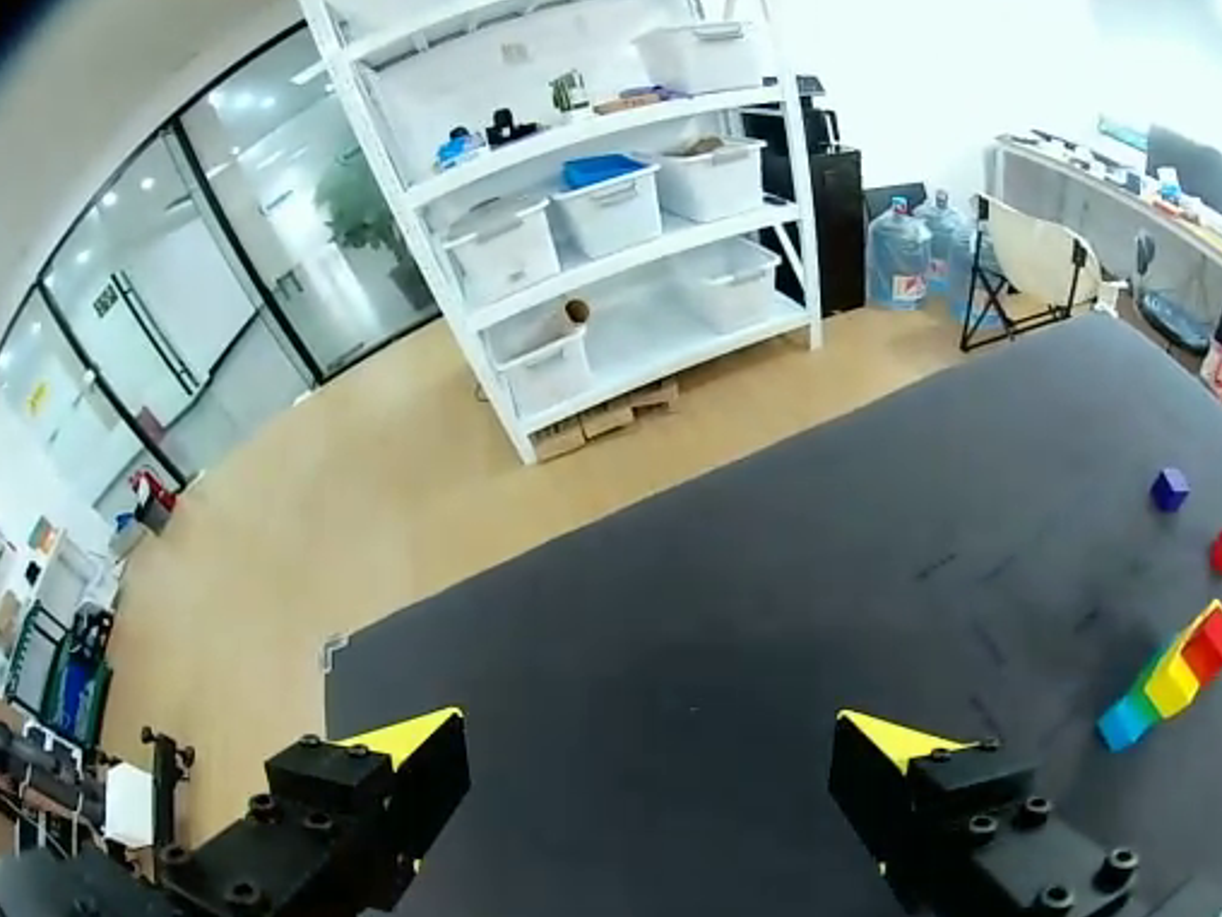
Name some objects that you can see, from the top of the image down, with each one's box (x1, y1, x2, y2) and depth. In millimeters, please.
- white plastic bin: [659, 137, 765, 221], 1180 mm
- white plastic bin: [553, 164, 662, 258], 1159 mm
- large water bottle: [919, 190, 967, 294], 1461 mm
- white plastic bin: [443, 197, 560, 306], 1120 mm
- large water bottle: [868, 197, 931, 310], 1519 mm
- large water bottle: [945, 221, 1001, 327], 1401 mm
- white plastic bin: [676, 238, 782, 332], 1449 mm
- white plastic bin: [491, 325, 592, 416], 1458 mm

